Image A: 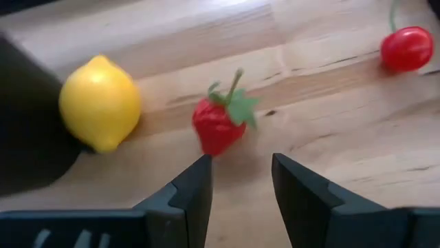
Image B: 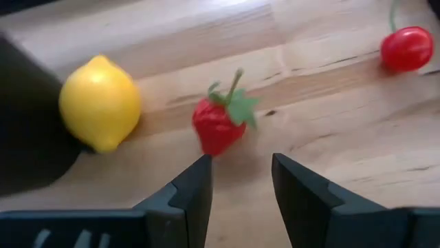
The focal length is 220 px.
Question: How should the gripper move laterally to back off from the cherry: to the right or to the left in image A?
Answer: left

